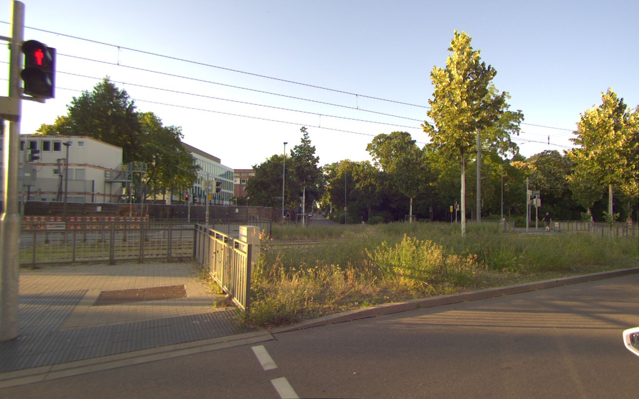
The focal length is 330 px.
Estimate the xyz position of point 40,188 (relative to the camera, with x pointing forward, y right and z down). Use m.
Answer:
(33.49, -28.79, -1.32)

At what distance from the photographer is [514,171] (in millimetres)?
52540

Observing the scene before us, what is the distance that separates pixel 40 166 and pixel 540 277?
1696 inches

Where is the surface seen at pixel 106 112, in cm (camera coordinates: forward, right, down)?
(4322, -2848, -1134)

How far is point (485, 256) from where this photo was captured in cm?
780

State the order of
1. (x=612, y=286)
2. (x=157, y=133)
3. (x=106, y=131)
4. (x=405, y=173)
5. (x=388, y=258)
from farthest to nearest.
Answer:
1. (x=157, y=133)
2. (x=106, y=131)
3. (x=405, y=173)
4. (x=612, y=286)
5. (x=388, y=258)

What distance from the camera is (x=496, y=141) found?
177 ft

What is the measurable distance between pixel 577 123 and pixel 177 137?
58614 millimetres

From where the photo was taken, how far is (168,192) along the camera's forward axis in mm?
78290

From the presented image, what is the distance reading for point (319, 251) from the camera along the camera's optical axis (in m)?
7.07

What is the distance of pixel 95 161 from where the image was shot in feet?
116

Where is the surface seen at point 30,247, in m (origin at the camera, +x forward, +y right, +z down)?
(7.06, -6.27, 0.94)

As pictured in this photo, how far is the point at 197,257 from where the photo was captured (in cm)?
774

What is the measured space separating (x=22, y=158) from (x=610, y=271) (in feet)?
151

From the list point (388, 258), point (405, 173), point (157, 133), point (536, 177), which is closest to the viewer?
point (388, 258)

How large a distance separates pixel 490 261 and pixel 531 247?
122 centimetres

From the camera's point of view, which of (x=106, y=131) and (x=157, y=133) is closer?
(x=106, y=131)

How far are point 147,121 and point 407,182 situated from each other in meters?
49.2

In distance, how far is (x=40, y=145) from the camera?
111 ft

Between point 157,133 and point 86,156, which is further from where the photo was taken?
point 157,133

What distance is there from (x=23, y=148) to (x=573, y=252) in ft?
149

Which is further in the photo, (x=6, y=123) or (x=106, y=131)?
(x=106, y=131)

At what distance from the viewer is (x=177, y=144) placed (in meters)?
60.1
